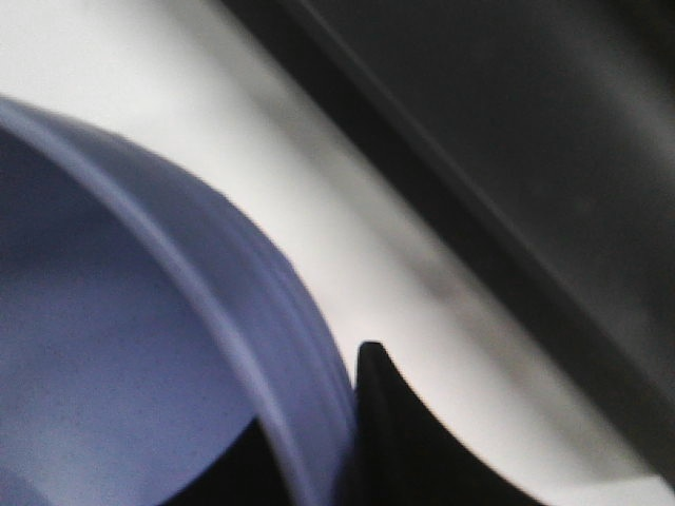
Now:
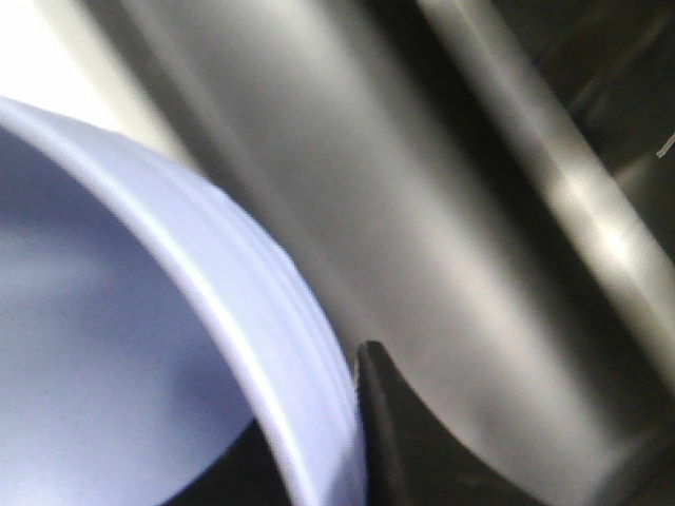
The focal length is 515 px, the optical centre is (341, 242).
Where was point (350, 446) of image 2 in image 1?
moved
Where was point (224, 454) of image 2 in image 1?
on the gripper
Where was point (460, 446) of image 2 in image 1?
on the gripper
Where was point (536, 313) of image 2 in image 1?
out of view
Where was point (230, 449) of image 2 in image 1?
on the gripper
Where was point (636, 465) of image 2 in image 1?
out of view
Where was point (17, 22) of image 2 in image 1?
out of view
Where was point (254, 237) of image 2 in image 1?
moved
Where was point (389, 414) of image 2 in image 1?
on the gripper
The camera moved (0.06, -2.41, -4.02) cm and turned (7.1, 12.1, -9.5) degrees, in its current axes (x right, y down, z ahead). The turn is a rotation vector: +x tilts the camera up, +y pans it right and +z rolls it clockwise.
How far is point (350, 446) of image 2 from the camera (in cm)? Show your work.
Match in image 1: it moved, so can't triangulate
Estimated depth ~ 8.4 cm
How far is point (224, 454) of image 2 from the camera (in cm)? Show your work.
Match in image 1: it moves with the camera, so can't triangulate
Estimated depth ~ 7.4 cm
